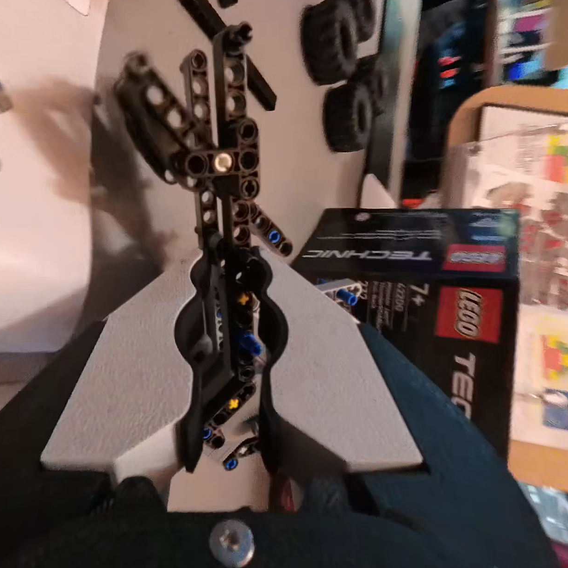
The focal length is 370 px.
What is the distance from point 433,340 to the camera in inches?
9.33

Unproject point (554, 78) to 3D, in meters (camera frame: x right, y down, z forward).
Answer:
(1.259, -0.991, 2.008)

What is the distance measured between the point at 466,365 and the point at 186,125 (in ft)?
0.654

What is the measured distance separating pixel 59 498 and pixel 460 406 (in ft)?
0.731

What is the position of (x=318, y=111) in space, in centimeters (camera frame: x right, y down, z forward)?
(2.4, -14.3, 31.6)

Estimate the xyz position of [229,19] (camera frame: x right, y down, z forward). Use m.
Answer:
(-0.032, -0.146, 0.203)

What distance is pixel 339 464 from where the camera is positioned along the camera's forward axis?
6.6cm

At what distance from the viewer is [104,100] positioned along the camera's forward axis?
13.6 cm

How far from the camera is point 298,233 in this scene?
0.300 meters

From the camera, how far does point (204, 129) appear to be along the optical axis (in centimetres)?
11.8

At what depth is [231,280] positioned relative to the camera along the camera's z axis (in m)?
0.135

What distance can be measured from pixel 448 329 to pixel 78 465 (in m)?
0.217

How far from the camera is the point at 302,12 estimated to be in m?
0.279

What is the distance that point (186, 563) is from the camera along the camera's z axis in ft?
0.152

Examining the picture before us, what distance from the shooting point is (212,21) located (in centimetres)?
18.0

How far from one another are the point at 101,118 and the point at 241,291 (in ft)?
0.286
